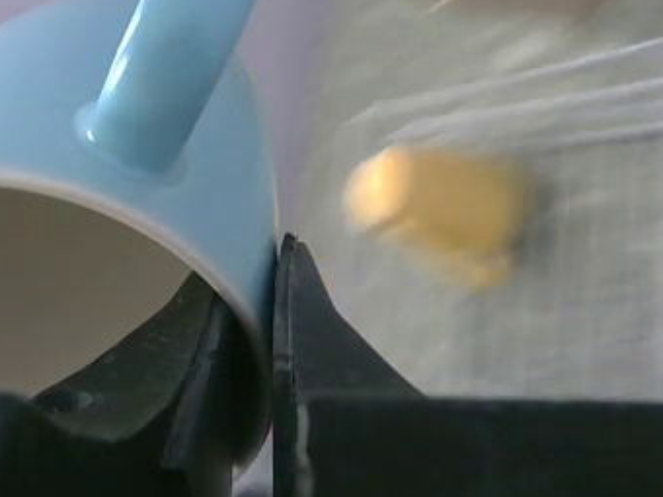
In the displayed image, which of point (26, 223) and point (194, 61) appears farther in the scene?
point (26, 223)

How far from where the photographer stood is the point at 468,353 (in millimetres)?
671

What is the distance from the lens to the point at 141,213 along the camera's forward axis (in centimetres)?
10.6

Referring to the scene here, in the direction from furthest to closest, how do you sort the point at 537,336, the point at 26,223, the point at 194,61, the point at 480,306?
the point at 480,306, the point at 537,336, the point at 26,223, the point at 194,61

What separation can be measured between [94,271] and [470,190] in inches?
16.76

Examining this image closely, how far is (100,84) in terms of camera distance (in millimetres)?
123

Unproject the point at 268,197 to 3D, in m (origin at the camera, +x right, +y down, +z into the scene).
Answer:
(-0.012, -0.009, 0.140)

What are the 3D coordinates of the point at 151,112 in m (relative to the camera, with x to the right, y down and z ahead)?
(-0.026, -0.020, 0.108)

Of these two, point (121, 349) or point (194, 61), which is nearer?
point (121, 349)

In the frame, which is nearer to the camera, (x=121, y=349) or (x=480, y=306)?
(x=121, y=349)

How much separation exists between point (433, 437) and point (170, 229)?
8.0 centimetres

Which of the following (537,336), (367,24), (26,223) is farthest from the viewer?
(367,24)

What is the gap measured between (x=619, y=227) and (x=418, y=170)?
0.143 metres

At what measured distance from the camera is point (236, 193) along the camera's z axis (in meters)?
0.127

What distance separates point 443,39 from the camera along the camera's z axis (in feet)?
2.407

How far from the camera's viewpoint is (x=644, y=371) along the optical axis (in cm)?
52.0

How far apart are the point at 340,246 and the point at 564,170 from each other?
33.5 centimetres

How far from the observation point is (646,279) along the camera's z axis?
522 mm

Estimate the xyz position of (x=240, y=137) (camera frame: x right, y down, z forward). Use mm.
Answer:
(-17, -20, 139)

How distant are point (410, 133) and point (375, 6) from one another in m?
0.182

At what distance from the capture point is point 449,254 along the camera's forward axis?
0.569 meters

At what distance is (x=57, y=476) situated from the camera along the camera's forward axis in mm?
41

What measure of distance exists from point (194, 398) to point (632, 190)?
51.1cm
